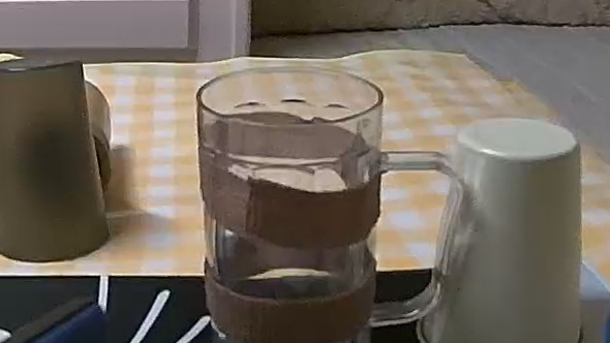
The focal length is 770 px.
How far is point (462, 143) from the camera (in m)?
0.335
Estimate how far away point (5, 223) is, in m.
0.423
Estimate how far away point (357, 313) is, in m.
0.320
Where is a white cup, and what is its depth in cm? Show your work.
Pixel: (505, 318)
Endpoints: (440, 249), (581, 249)
Apparent size = 581 - 440 = 141 px
Physical size ≈ 6.4 cm
Distance = focal length * physical size / apparent size = 770 * 6.4 / 141 = 35.0 cm
